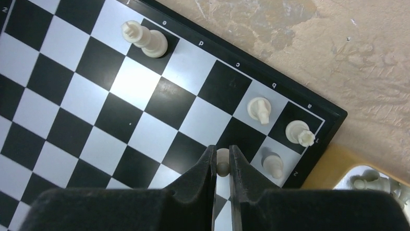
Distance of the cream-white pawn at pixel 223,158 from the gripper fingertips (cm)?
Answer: 1.1 centimeters
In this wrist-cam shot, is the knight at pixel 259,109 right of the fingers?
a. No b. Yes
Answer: b
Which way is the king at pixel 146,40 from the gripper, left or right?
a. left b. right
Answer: a
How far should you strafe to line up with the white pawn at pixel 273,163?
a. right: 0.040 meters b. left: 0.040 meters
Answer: a
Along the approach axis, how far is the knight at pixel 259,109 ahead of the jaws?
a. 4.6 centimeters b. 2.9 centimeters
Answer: b
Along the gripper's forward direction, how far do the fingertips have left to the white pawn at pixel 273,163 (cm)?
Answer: 0.7 centimeters
